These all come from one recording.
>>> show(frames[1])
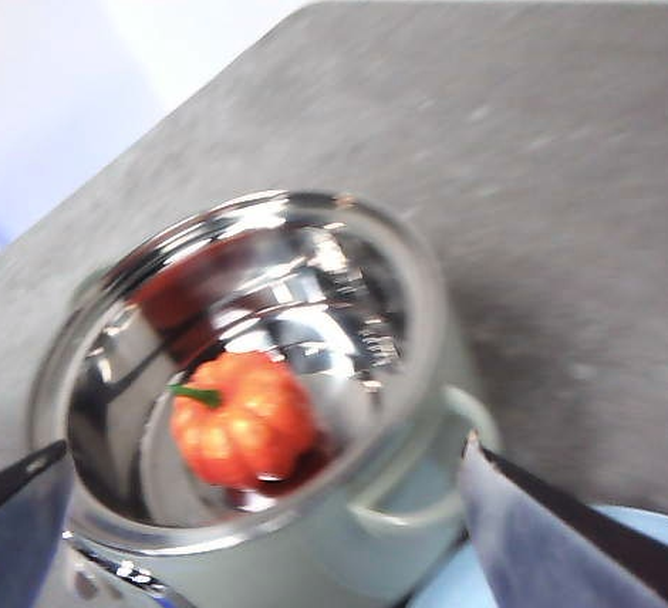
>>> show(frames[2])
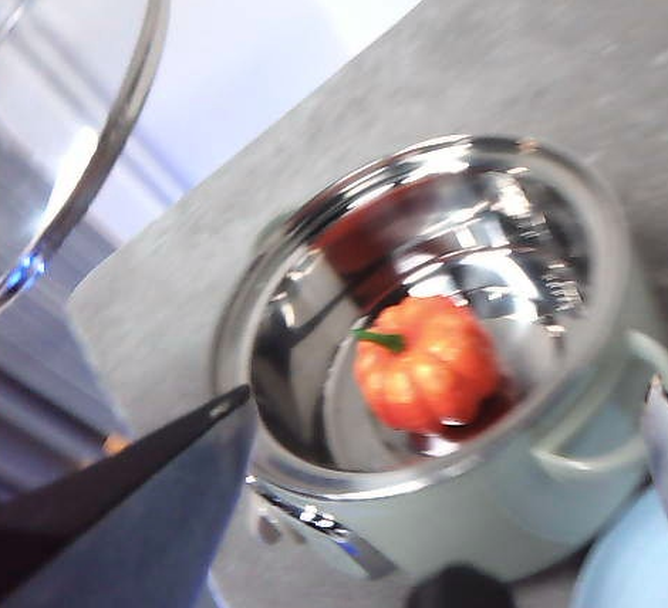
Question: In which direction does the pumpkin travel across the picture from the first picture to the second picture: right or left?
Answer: Right

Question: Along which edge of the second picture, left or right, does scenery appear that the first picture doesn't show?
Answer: Left

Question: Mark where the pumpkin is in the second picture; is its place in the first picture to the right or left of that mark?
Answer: Left

